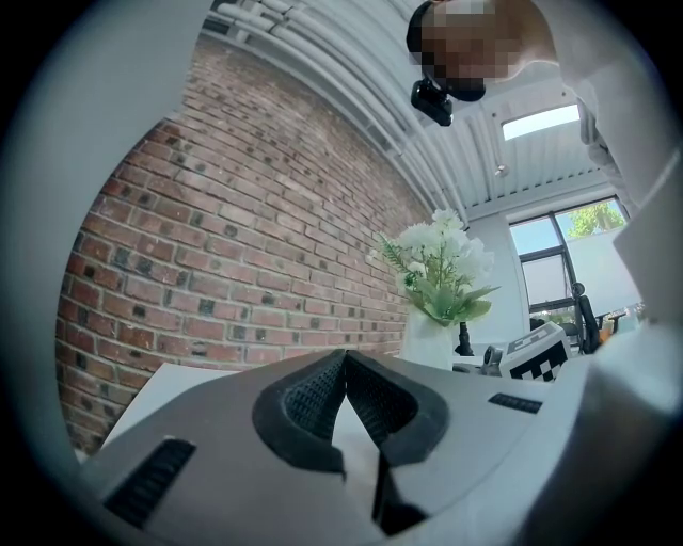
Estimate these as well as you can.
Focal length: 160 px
What's the depth of pixel x=363, y=158 in this frame?
A: 2368 mm
B: 1084 mm
C: 496 mm
D: 227 mm
B
From this vantage point, how far off is pixel x=279, y=254?
A: 531 mm
B: 114 mm
C: 246 mm
A
So how far away from us is pixel x=283, y=193 in this picture?
A: 314 mm
B: 576 mm
B
What's the straight distance from pixel x=239, y=147 over to pixel x=359, y=204?
A: 410 mm
B: 672 mm
B
So how far away from us is pixel x=440, y=350 in this picture?
A: 150 mm
B: 70 mm
C: 686 mm
D: 321 mm
A
Where along the depth axis is pixel x=359, y=204, counting from the camera?
A: 485 mm
B: 915 mm
B
Range to pixel x=329, y=330?
A: 619 mm
B: 379 mm
C: 232 mm
A
